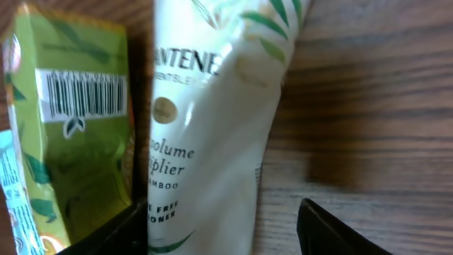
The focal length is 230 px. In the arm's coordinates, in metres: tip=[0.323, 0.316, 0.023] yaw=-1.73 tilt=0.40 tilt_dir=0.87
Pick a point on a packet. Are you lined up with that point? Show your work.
Packet: pixel (225, 39)
Spot straight below the gripper: (244, 177)
Error right in the picture ≈ 0.005 m, ignoring height (the point only appears left of the landing spot because of the viewpoint)
Error up in the picture ≈ 0.066 m
Picture right, in the arm's axes = (cos(yaw), sin(yaw)) = (cos(-1.73), sin(-1.73)) = (-0.159, -0.987)
Picture up, in the arm's axes = (-sin(yaw), cos(yaw)) = (0.987, -0.159)
Move = error right × picture right + error up × picture up = 0.005 × (-0.159, -0.987) + 0.066 × (0.987, -0.159) = (0.064, -0.015) m
Goal = tip + move = (0.323, 0.316) + (0.064, -0.015) = (0.387, 0.301) m
Distance to move = √(0.064² + (-0.015)²) = 0.066 m
Lined up (within 0.02 m)? 0.066 ≥ 0.02, so no
